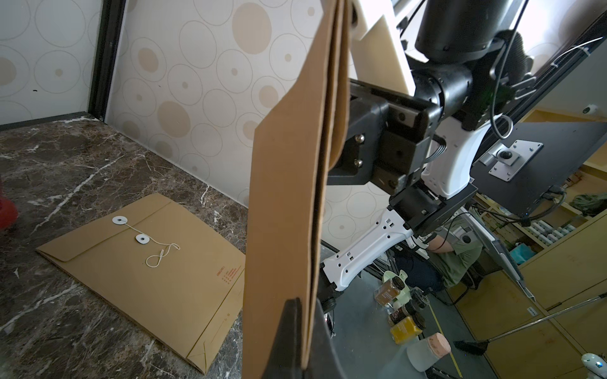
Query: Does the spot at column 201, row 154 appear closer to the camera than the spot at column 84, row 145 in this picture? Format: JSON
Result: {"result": false}
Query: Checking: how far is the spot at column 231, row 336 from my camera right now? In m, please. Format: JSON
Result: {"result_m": 0.414}
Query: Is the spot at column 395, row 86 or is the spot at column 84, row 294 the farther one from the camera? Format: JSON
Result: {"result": "spot at column 84, row 294"}
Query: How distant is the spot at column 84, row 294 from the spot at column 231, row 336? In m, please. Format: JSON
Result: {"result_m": 0.249}
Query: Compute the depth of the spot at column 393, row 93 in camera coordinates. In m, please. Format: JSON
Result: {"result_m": 0.158}
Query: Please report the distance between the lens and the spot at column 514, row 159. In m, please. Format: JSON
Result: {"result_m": 0.609}
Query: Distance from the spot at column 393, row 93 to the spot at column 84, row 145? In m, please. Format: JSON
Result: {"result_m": 0.724}
